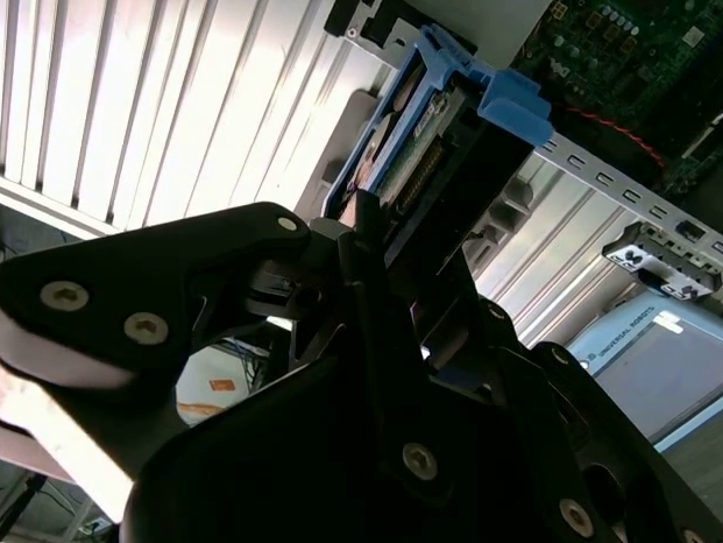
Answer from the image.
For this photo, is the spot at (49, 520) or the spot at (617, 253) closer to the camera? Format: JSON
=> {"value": "spot at (617, 253)"}
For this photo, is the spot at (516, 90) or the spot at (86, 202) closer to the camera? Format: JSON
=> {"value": "spot at (516, 90)"}
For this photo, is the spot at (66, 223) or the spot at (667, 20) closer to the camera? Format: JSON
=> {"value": "spot at (667, 20)"}
